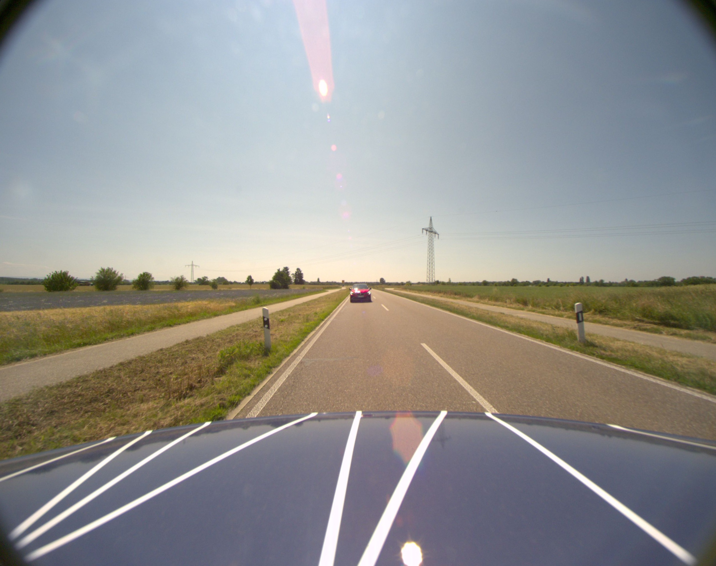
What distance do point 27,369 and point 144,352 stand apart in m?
2.07

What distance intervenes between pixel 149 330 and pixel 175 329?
3.18 feet

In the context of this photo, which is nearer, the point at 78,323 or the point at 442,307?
the point at 78,323

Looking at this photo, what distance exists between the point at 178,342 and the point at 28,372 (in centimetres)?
296

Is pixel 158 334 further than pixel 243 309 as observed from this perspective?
No

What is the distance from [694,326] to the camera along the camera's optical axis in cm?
868

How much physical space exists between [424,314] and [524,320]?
174 inches

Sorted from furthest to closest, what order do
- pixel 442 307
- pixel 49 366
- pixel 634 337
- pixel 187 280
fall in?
pixel 187 280 > pixel 442 307 > pixel 634 337 > pixel 49 366

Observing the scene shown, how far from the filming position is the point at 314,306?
60.7 ft

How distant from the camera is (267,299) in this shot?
24.5 m

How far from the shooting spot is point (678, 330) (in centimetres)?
902

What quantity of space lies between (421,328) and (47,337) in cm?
1137

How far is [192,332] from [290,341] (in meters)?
5.22

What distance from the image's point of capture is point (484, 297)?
24.3 m

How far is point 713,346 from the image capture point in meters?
7.23

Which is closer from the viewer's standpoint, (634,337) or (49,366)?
(49,366)

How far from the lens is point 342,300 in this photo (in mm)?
24360

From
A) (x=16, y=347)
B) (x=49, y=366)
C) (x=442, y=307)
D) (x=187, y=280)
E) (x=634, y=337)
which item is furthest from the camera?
(x=187, y=280)

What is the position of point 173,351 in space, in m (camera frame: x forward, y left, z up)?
(6.71, 4.97, -1.74)

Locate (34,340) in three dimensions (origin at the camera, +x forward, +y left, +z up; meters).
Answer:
(6.86, 8.87, -1.49)

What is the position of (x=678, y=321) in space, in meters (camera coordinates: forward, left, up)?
(9.00, -11.43, -1.28)

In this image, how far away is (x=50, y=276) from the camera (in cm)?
5413

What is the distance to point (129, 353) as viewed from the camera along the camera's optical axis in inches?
270
